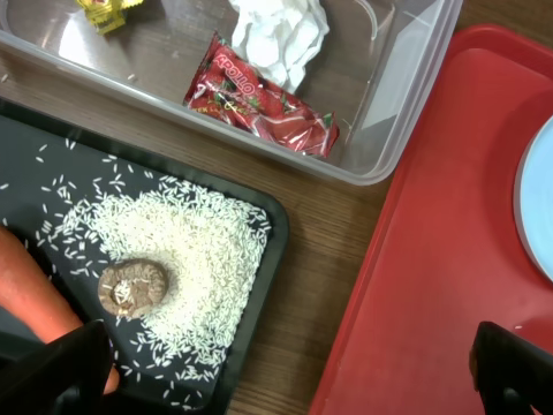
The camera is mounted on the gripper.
estimated 3D distance, the point at (153, 394) to the point at (312, 233): 6.8in.
the point at (182, 201) distance from the point at (235, 258): 2.3in.
the point at (234, 78) z-depth: 10.2in.
